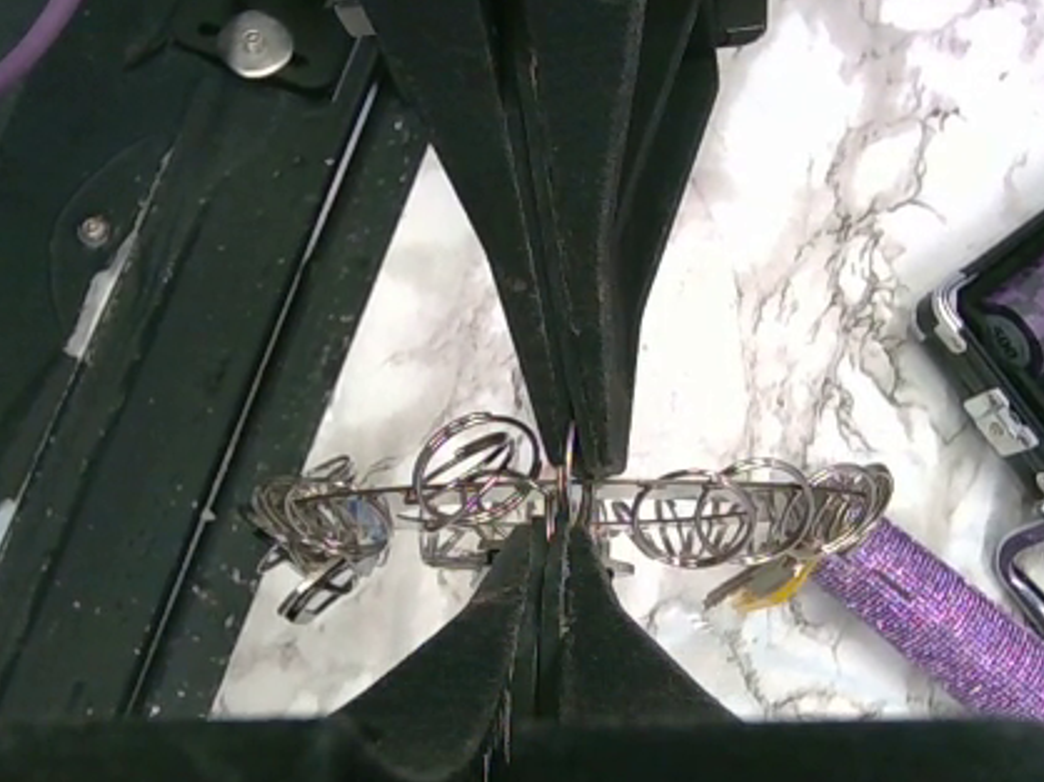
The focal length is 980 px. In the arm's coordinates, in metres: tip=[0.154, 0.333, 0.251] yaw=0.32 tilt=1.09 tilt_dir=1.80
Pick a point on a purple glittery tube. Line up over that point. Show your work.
Purple glittery tube: at (900, 588)
Going straight down, the gripper lands at: (470, 600)
Gap right in the picture ≈ 0.157 m
Gap up in the picture ≈ 0.002 m
Picture right, in the arm's axes = (cos(yaw), sin(yaw)) = (cos(0.32), sin(0.32)) = (0.949, 0.315)
Picture up, in the arm's axes = (-sin(yaw), cos(yaw)) = (-0.315, 0.949)
Move = gap right * picture right + gap up * picture up = 0.157 * (0.949, 0.315) + 0.002 * (-0.315, 0.949) = (0.148, 0.051) m
Goal = tip + move = (0.154, 0.333) + (0.148, 0.051) = (0.302, 0.384) m
Length of the move = sqrt(0.148^2 + 0.051^2) = 0.157 m
Already lined up (within 0.02 m)? 0.157 >= 0.02, so no
